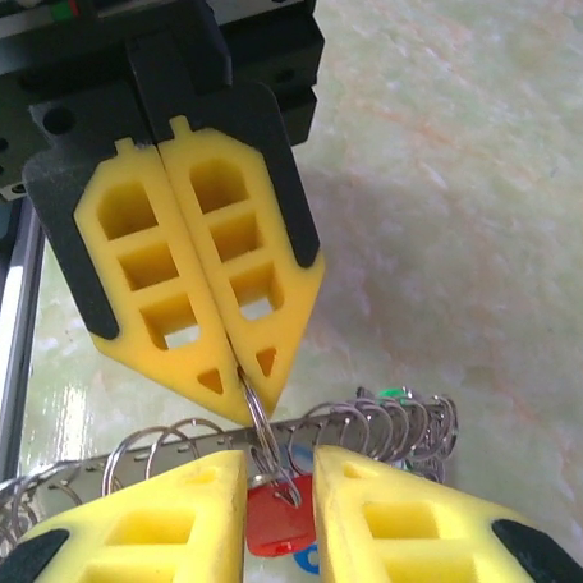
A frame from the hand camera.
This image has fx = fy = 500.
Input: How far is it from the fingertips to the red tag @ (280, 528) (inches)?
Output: 1.7
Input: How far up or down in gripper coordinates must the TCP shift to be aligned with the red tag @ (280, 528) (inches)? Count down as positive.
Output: 1.5
